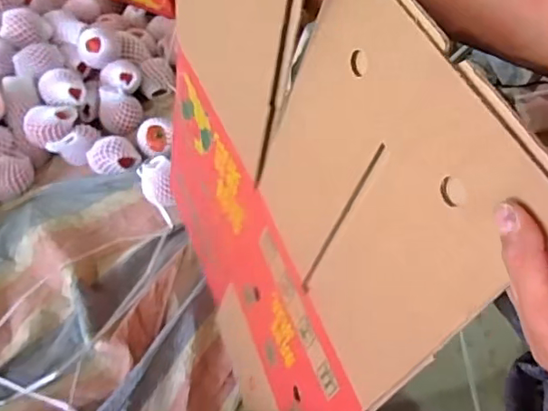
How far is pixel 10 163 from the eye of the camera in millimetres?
1027

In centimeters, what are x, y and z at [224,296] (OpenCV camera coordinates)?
(-6.9, 13.4, 85.9)

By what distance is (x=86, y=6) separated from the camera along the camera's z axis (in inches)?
47.31

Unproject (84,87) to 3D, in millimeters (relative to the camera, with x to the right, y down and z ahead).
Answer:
(-349, -228, 1081)

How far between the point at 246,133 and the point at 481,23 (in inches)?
10.47

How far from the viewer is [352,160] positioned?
15.71 inches

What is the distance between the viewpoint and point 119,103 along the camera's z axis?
109.1cm

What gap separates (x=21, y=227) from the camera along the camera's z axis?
3.258 ft

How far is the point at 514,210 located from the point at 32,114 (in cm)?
95.8

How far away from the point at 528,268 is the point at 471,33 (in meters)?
0.19

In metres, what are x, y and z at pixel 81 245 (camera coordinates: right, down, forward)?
(-0.298, 0.060, 0.941)

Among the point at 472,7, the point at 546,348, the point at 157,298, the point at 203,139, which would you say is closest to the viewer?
the point at 546,348

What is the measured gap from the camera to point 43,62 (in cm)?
109.1

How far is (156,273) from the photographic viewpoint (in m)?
0.87

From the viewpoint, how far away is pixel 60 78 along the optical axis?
105.7 cm

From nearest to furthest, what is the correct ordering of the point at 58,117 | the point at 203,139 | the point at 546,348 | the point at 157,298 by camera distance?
the point at 546,348 → the point at 203,139 → the point at 157,298 → the point at 58,117

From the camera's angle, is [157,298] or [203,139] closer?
[203,139]

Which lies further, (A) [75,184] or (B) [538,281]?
(A) [75,184]

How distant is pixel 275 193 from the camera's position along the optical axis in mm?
515

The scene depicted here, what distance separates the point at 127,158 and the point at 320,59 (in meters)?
0.67

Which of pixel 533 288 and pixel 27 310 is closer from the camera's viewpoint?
pixel 533 288

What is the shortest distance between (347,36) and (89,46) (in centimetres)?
81.1

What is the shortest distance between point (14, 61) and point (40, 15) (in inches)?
4.62
